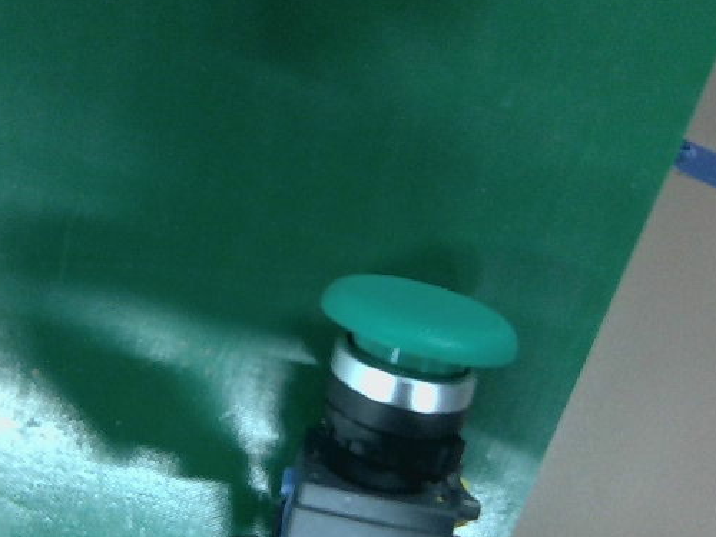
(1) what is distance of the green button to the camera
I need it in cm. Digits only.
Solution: 12.1
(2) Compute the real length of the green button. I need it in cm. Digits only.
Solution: 3.8
